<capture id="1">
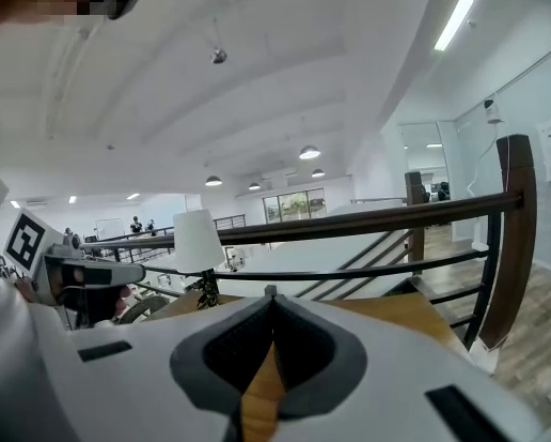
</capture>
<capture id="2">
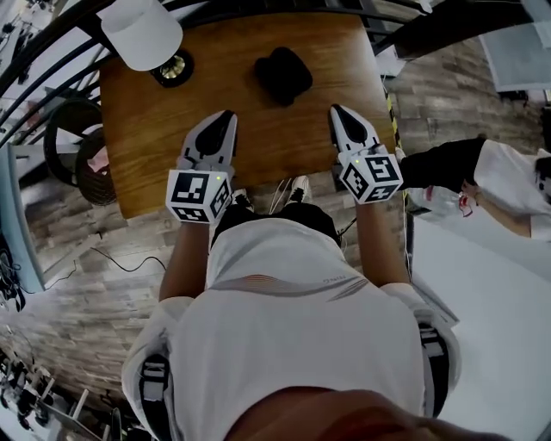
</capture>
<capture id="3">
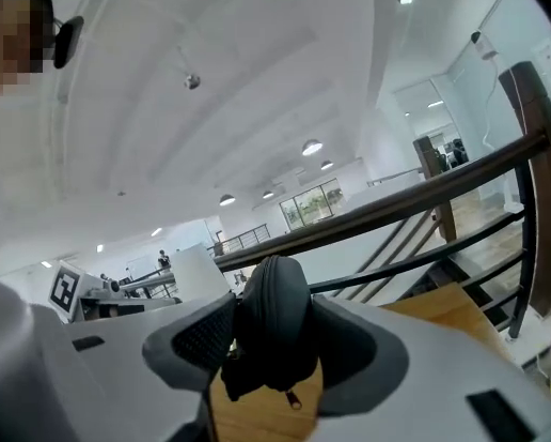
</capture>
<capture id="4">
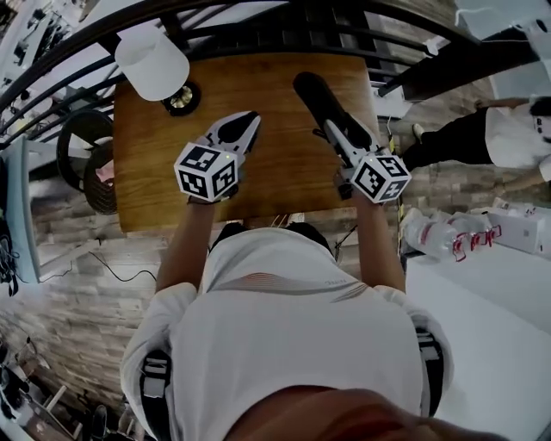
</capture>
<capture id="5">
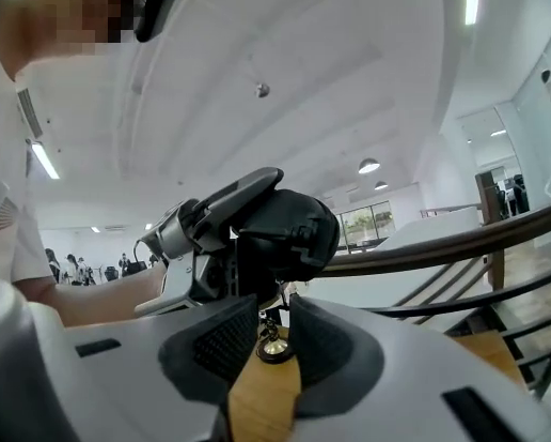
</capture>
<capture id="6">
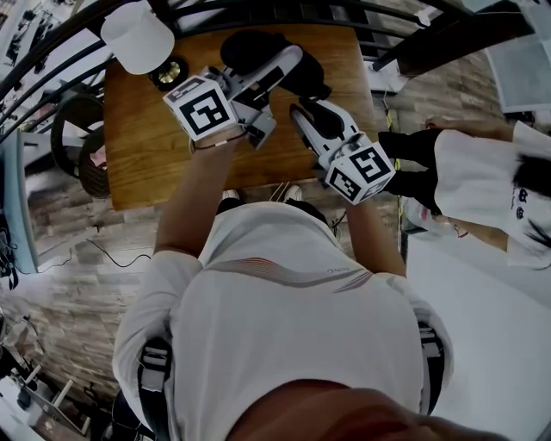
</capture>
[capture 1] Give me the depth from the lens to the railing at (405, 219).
about 0.48m
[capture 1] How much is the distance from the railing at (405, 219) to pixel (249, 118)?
about 4.33m
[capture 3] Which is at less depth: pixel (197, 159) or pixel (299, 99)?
pixel (299, 99)
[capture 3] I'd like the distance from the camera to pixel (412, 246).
about 1.50m
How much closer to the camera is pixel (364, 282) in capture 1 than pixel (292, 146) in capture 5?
2.31m
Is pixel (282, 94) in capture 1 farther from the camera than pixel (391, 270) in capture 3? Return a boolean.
true
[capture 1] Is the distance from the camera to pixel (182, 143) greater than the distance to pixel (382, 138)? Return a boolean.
true
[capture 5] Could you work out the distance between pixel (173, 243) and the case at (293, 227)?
about 0.12m
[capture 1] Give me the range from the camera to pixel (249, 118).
about 3.71m
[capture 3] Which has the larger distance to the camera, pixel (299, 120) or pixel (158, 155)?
pixel (299, 120)
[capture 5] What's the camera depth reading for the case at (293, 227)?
about 0.14m
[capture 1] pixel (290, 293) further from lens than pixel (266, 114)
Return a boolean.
false
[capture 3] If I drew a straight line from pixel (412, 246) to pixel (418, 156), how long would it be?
about 1.01m
